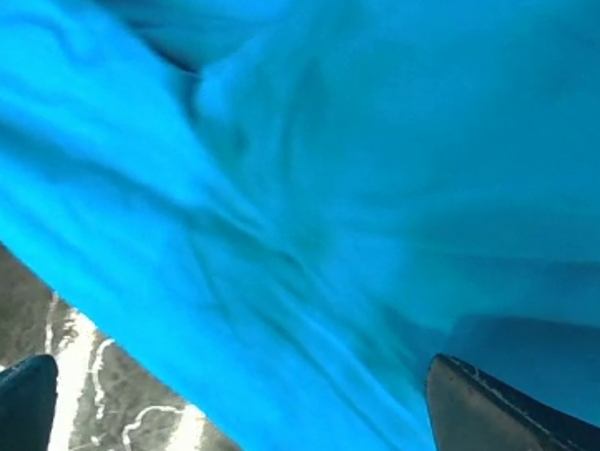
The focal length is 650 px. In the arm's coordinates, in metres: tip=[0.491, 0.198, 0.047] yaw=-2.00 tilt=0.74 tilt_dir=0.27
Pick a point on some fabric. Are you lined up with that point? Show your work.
Fabric: pixel (324, 135)
Where the gripper would land, going straight down: (295, 328)
Offset right in the image ≈ 0.008 m
Offset up in the image ≈ 0.051 m
Image right, in the arm's axes = (cos(yaw), sin(yaw)) = (cos(-2.00), sin(-2.00)) = (-0.416, -0.909)
Image up, in the arm's axes = (-sin(yaw), cos(yaw)) = (0.909, -0.416)
Move = offset right × image right + offset up × image up = 0.008 × (-0.416, -0.909) + 0.051 × (0.909, -0.416) = (0.043, -0.028) m
New position = tip + move = (0.491, 0.198) + (0.043, -0.028) = (0.534, 0.170) m
Distance to move = √(0.043² + (-0.028)²) = 0.051 m
Lined up (within 0.02 m)? 0.051 ≥ 0.02, so no
